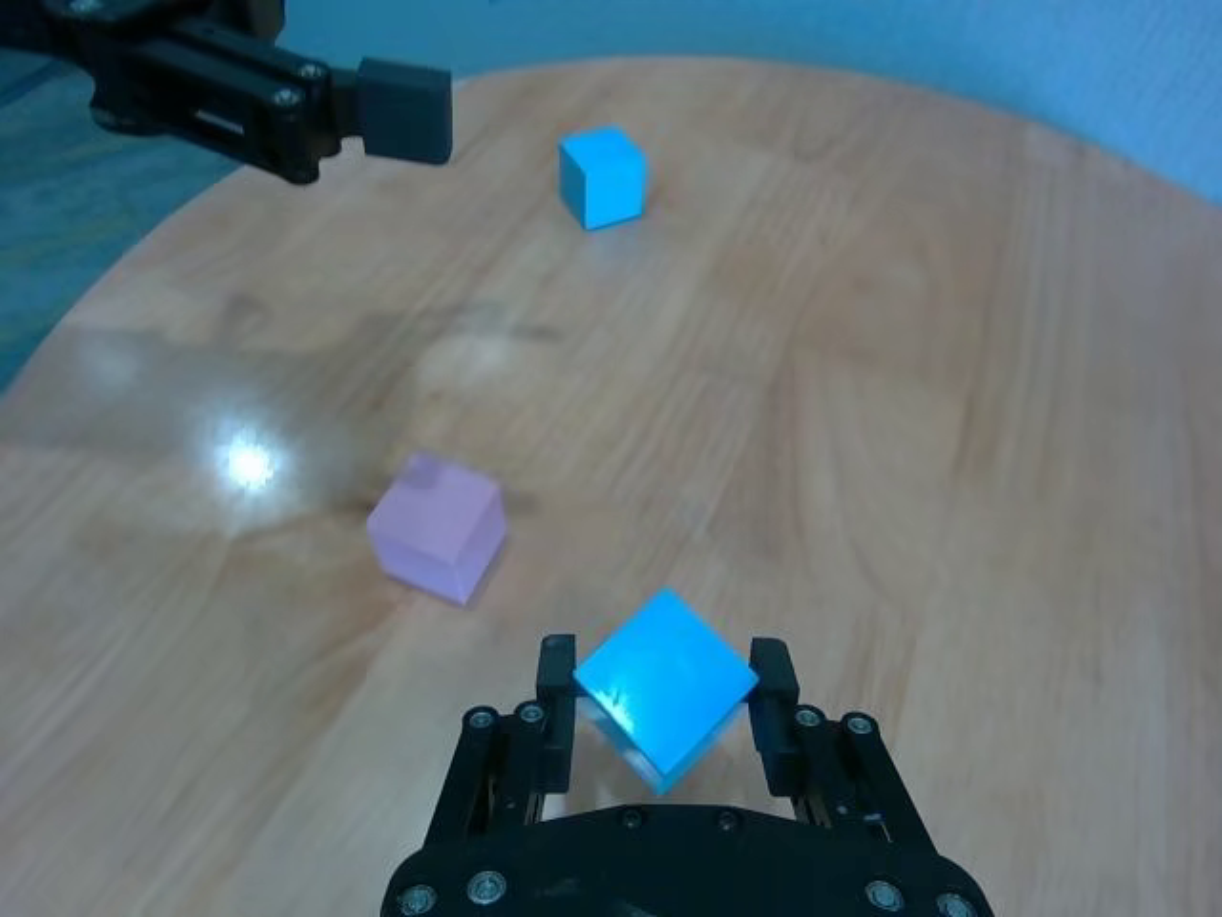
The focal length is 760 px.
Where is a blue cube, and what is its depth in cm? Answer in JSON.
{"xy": [669, 682], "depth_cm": 15.4}
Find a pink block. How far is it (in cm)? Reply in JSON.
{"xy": [440, 520], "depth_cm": 22.4}
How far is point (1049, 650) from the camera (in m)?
0.240
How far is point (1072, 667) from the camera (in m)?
0.237
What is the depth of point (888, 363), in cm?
31.4
